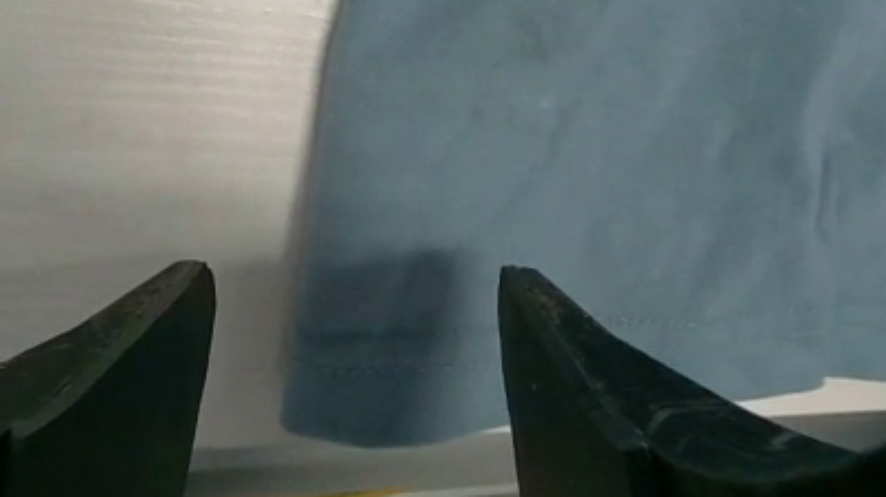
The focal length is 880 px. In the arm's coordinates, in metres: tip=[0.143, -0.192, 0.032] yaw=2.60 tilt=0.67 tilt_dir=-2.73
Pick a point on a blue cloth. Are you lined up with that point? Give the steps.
Blue cloth: pixel (722, 25)
Spot straight below the gripper: (314, 245)
Error right in the picture ≈ 0.088 m
Error up in the picture ≈ 0.036 m
Picture right, in the arm's axes = (cos(yaw), sin(yaw)) = (cos(2.60), sin(2.60)) = (-0.857, 0.516)
Picture up, in the arm's axes = (-sin(yaw), cos(yaw)) = (-0.516, -0.857)
Move = error right × picture right + error up × picture up = 0.088 × (-0.857, 0.516) + 0.036 × (-0.516, -0.857) = (-0.094, 0.015) m
New position = tip + move = (0.143, -0.192) + (-0.094, 0.015) = (0.049, -0.177) m
Distance to move = √((-0.094)² + 0.015²) = 0.095 m
Lined up (within 0.02 m)? 0.095 ≥ 0.02, so no
